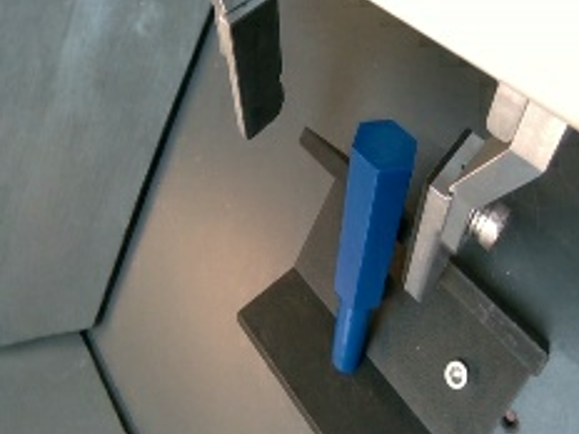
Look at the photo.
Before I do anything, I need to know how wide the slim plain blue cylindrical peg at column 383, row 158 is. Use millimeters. About 20 mm.
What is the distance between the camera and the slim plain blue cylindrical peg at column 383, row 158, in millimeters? About 121 mm.
